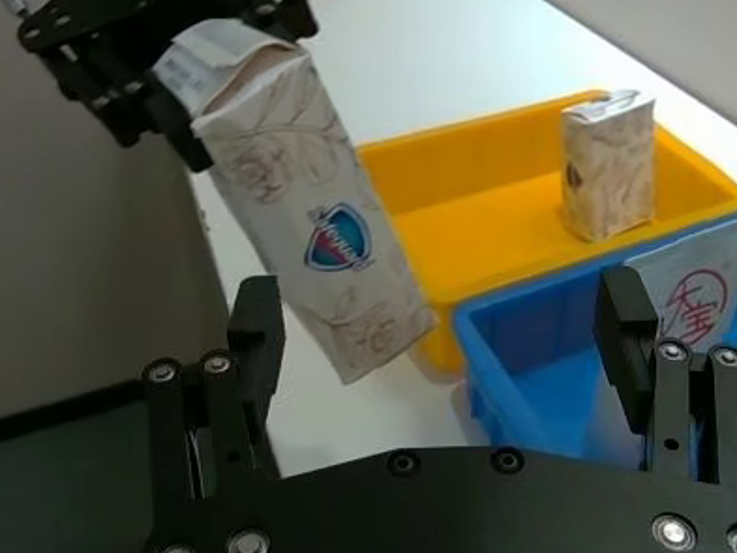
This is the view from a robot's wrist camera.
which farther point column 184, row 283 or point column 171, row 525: Point column 184, row 283
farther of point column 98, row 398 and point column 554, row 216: Point column 98, row 398
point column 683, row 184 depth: 52.5 cm
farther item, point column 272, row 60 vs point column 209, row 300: Point column 209, row 300
